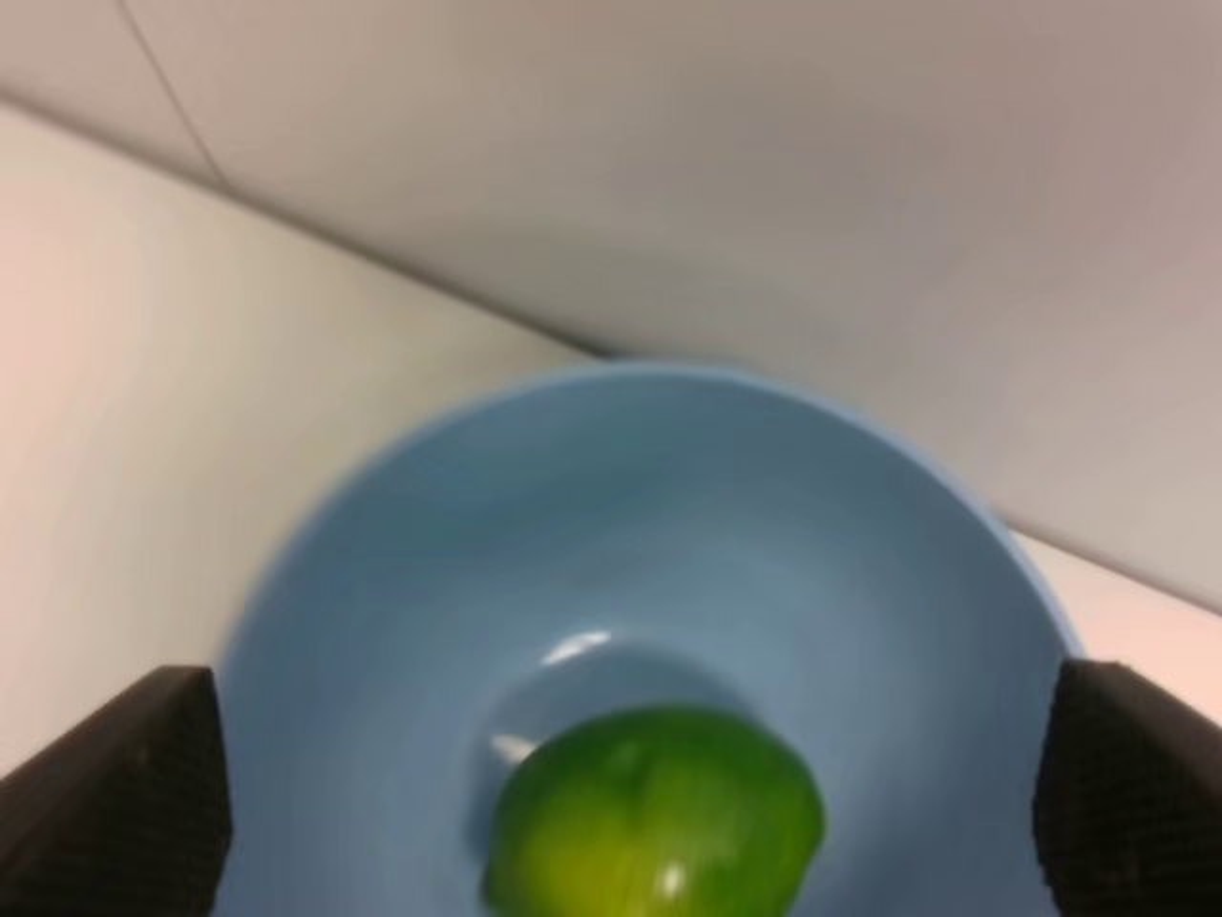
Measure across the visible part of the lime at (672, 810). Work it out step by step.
Actual size: about 7.8 cm
Opposite edges: (495, 810), (823, 810)
Size in the image = 823 - 495 = 328 px
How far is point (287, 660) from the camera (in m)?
0.28
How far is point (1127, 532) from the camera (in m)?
0.29
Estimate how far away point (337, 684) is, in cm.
29.5
